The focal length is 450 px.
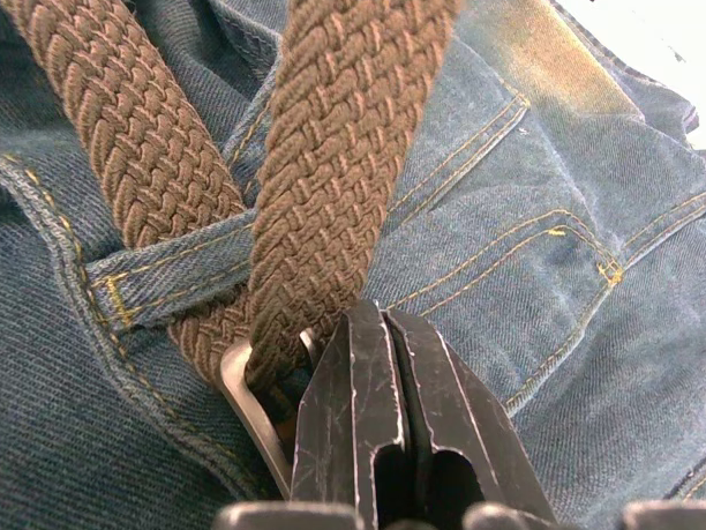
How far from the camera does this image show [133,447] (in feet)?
0.283

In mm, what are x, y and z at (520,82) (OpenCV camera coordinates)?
(89, -96, 238)

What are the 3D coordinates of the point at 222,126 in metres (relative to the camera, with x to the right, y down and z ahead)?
(-0.035, -0.037, 0.121)

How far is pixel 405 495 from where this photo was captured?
0.061 meters

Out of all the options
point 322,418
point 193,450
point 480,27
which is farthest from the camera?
point 480,27

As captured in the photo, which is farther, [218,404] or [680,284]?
[680,284]

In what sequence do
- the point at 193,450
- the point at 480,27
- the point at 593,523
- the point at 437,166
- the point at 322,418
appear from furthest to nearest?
the point at 480,27, the point at 437,166, the point at 593,523, the point at 193,450, the point at 322,418

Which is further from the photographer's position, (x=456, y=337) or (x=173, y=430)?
(x=456, y=337)

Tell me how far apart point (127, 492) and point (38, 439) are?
0.019 m

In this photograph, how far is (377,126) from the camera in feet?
0.245

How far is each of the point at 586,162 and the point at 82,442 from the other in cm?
23.4

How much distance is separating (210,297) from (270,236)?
0.024 metres

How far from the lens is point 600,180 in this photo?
0.220m

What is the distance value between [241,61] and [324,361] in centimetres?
10.6

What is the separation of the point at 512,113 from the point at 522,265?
99 mm

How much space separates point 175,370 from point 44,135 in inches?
2.36

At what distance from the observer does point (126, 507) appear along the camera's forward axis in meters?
0.083

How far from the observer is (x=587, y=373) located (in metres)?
0.146

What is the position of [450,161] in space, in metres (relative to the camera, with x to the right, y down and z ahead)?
(0.038, -0.040, 0.176)

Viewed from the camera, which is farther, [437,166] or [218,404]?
[437,166]

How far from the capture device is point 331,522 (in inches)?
1.79

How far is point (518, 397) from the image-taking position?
0.411 feet

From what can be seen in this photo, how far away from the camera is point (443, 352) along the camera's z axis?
0.247ft
